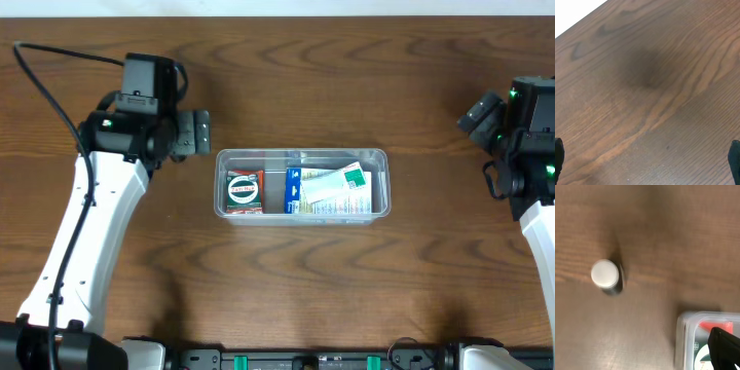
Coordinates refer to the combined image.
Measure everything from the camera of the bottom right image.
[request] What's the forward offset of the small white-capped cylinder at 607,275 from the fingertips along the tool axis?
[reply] 94 mm
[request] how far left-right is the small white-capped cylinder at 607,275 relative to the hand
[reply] 19 mm to the left
